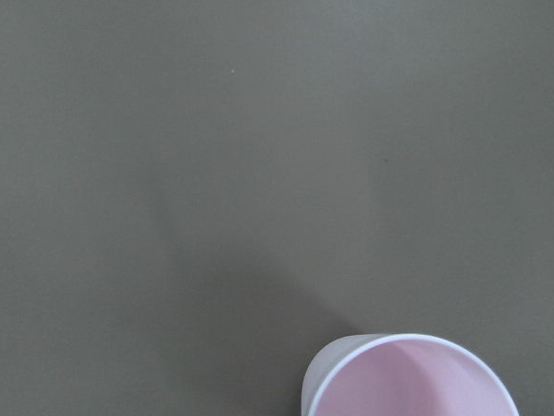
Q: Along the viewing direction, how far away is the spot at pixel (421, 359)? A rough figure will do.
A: The spot at pixel (421, 359) sits 22 cm from the camera.
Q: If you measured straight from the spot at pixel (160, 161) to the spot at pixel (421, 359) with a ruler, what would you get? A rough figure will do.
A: distance from the spot at pixel (160, 161) to the spot at pixel (421, 359) is roughly 17 cm
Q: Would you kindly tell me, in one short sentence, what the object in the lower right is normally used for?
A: It is normally used for holding drinks.
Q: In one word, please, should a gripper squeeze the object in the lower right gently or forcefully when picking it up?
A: Gently
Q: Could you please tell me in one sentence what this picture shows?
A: The picture shows a pale pink and white cup, partly cut off at the bottom edge, against a plain grey surface.
